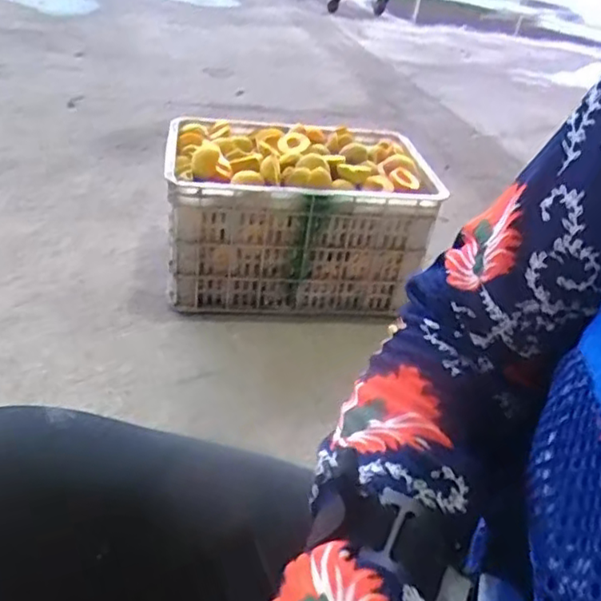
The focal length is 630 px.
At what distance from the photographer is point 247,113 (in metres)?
2.079

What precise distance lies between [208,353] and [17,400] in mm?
331

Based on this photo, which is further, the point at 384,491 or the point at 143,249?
the point at 143,249

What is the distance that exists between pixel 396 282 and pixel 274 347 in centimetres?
30.4

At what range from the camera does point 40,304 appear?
1192 mm

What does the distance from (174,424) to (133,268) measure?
1.402ft

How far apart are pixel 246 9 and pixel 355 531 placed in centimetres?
198.5

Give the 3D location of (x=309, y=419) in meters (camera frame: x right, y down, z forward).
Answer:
(0.016, 0.203, 1.069)

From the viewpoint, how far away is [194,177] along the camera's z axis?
1.152 m

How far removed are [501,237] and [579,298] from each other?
0.146 feet

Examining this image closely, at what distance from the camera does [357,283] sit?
4.275 ft

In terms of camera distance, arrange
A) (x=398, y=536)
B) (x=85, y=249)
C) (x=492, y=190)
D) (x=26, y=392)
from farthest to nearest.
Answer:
(x=492, y=190)
(x=85, y=249)
(x=26, y=392)
(x=398, y=536)

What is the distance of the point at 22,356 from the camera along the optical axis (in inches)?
43.58

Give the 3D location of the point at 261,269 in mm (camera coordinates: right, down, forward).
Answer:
(-76, -61, 1235)

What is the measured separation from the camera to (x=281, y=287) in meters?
1.266

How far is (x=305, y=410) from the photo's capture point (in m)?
1.078

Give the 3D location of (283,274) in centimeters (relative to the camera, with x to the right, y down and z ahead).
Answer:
(-3.4, -5.2, 124.9)

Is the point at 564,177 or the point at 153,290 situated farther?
the point at 153,290

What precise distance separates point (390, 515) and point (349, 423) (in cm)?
6.5

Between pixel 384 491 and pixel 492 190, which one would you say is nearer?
pixel 384 491

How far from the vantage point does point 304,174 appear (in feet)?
3.963

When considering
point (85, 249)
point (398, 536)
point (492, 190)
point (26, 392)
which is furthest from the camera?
point (492, 190)

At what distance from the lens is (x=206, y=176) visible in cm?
115.9
